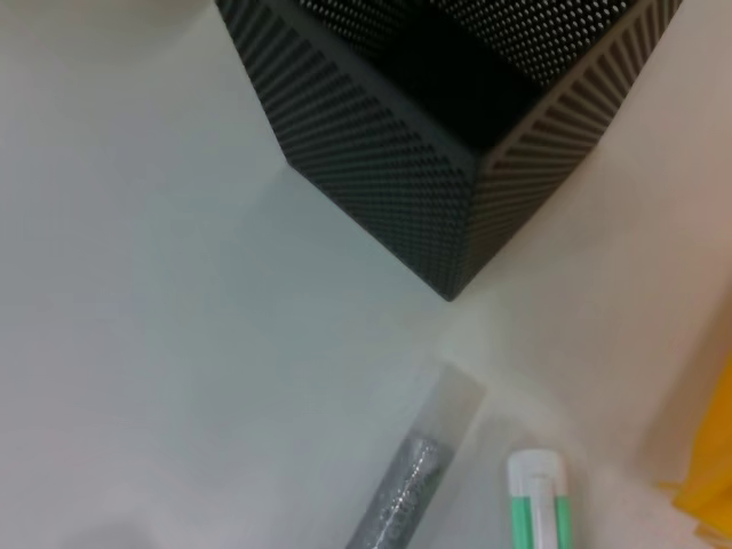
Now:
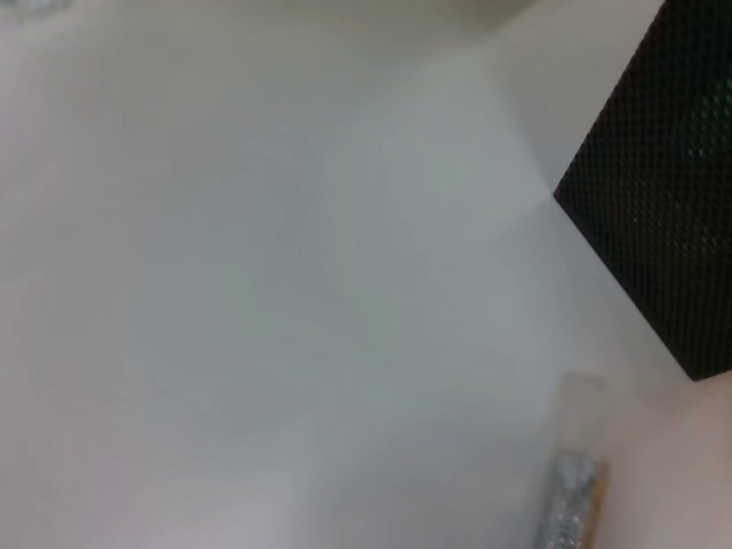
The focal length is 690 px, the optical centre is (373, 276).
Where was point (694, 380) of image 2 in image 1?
[448, 300]
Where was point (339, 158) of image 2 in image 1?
[71, 180]
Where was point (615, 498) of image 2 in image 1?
[395, 429]
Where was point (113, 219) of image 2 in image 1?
out of view
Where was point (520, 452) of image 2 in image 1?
[301, 413]
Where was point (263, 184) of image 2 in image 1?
[3, 226]
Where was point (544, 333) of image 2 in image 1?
[303, 295]
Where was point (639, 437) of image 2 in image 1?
[407, 367]
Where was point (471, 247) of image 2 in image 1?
[218, 232]
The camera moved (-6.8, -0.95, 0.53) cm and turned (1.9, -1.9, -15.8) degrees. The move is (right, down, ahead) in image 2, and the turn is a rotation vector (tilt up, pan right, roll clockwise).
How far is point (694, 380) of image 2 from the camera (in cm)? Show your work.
Same point in image 1: (448, 300)
Lens distortion: small
Without the rotation = (448, 300) rotated by (-1.9, 1.9, 15.8) degrees = (459, 346)
Parallax in x = 459 − 694 = -235 px
Pixels from centre = 459 − 373 = 86 px
Depth = (focal length × move right − pixels from centre × move ahead) / parallax = (690 × (-6.8) − 86 × 0.53) / (-235) = (-4692 − 45.58) / (-235) = -4737.58 / (-235) = 20.2 cm
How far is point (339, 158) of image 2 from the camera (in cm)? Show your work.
Same point in image 1: (71, 180)
Lens distortion: small
Without the rotation = (71, 180) rotated by (-1.9, 1.9, 15.8) degrees = (133, 130)
Parallax in x = 133 − 339 = -206 px
Pixels from centre = 133 − 373 = -240 px
Depth = (focal length × move right − pixels from centre × move ahead) / parallax = (690 × (-6.8) − (-240) × 0.53) / (-206) = (-4692 − (-127.2)) / (-206) = -4564.8 / (-206) = 22.2 cm
